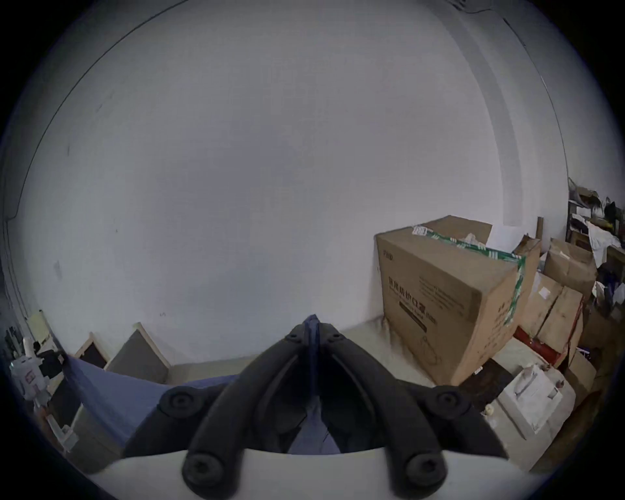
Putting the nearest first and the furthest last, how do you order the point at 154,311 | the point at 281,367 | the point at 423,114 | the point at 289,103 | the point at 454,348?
the point at 281,367
the point at 454,348
the point at 289,103
the point at 423,114
the point at 154,311

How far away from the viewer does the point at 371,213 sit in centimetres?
83.4

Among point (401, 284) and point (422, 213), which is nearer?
point (401, 284)

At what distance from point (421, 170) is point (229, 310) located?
1.231 meters

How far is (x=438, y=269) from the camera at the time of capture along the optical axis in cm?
47.2

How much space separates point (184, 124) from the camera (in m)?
0.572

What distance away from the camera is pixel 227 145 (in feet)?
2.126

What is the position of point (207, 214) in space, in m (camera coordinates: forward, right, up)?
(0.718, -0.460, 0.159)

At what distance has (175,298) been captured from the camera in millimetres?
794

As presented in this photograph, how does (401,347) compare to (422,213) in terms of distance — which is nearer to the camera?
(401,347)

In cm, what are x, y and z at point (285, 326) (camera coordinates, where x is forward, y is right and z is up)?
(92.9, -14.4, -40.3)

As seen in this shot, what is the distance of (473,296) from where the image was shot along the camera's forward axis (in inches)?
13.31

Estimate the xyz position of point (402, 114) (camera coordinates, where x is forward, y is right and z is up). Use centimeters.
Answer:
(69.2, 45.4, 68.4)

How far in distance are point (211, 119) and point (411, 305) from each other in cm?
116.0

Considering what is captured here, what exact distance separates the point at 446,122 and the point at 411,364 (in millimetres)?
1296

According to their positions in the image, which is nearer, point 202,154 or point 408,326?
point 202,154

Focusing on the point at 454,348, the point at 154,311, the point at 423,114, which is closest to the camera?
the point at 454,348

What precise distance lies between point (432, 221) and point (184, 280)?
53.36 inches

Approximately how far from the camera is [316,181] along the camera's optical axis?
2.477 feet

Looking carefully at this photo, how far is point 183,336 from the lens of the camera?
860 mm

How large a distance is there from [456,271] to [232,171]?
884 millimetres

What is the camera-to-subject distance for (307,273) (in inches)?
34.24

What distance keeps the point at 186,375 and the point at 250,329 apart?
57.9 centimetres
